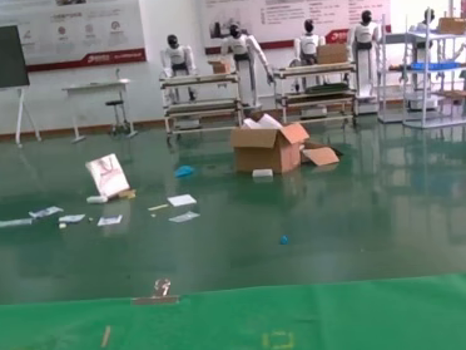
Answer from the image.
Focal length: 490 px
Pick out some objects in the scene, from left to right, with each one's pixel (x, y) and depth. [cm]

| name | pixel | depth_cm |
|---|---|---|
| humanoid robot | [177, 60] | 685.8 |
| humanoid robot | [244, 49] | 680.1 |
| humanoid robot | [306, 47] | 686.6 |
| humanoid robot | [363, 39] | 676.8 |

